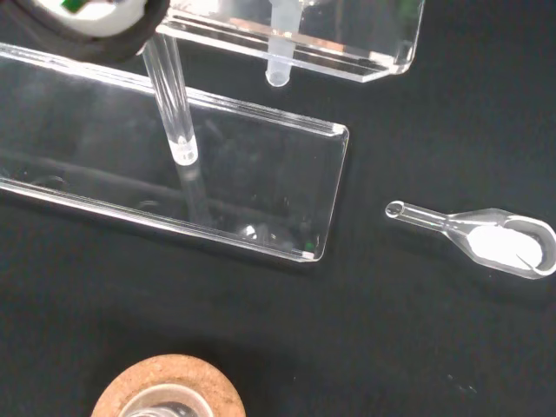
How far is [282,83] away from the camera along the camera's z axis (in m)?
0.23

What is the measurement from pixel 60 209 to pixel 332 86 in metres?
0.19

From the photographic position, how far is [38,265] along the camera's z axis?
1.021 feet

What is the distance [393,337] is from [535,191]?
0.453 feet

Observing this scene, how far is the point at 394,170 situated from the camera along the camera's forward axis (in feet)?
1.14

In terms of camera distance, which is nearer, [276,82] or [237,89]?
[276,82]

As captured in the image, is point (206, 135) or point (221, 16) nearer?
point (221, 16)

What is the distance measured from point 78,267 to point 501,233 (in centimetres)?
25.5

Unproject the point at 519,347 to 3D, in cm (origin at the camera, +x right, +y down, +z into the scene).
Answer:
(14.0, 8.1, 31.4)

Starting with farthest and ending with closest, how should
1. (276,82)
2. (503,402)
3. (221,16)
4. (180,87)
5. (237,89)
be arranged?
(237,89)
(503,402)
(180,87)
(276,82)
(221,16)

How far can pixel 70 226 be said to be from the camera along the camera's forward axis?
0.32 m

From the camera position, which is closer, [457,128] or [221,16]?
[221,16]

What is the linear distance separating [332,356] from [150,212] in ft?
0.45

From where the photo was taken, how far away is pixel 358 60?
0.525 feet

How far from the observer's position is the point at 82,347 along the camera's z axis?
297 mm

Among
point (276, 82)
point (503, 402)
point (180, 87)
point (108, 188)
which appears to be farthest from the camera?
point (108, 188)

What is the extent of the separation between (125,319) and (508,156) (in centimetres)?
26.5

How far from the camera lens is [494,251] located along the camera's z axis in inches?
12.91

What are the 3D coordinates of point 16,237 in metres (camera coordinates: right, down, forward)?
(-0.156, 0.017, 0.316)

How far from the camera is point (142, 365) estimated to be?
27.3cm

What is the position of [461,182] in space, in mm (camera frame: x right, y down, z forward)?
(118, -17, 348)

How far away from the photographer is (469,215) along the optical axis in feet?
1.08

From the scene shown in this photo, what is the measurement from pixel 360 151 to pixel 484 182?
0.271 ft
